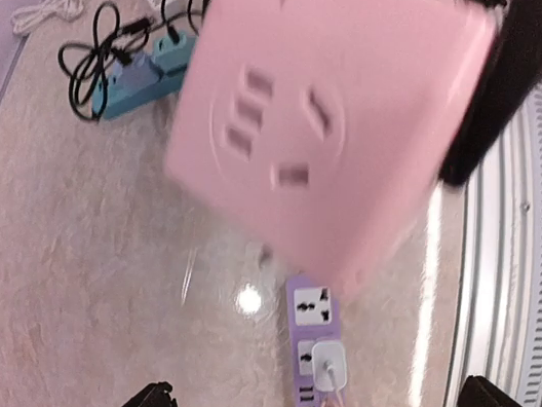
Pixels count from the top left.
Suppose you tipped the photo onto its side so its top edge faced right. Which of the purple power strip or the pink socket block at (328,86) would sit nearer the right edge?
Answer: the pink socket block
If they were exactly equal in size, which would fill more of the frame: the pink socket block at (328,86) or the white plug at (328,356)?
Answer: the pink socket block
